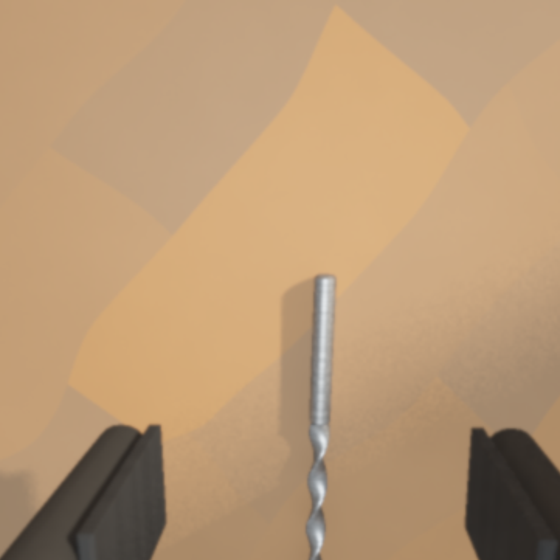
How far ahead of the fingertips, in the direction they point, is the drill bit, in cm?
Approx. 1.2 cm.
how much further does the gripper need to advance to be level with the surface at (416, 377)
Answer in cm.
Approx. 1.6 cm.
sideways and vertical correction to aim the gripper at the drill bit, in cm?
0.1 cm to the right / 0.5 cm up.
